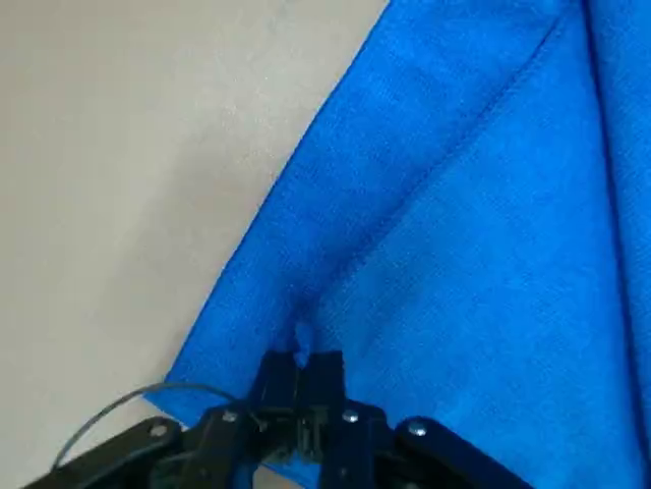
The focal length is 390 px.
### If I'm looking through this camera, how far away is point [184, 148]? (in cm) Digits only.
16.4

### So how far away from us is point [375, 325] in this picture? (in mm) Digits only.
180

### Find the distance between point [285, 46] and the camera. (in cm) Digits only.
16.4

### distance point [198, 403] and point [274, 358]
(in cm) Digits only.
6.3

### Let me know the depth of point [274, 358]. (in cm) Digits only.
13.9

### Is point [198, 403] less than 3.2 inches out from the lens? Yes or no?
No.

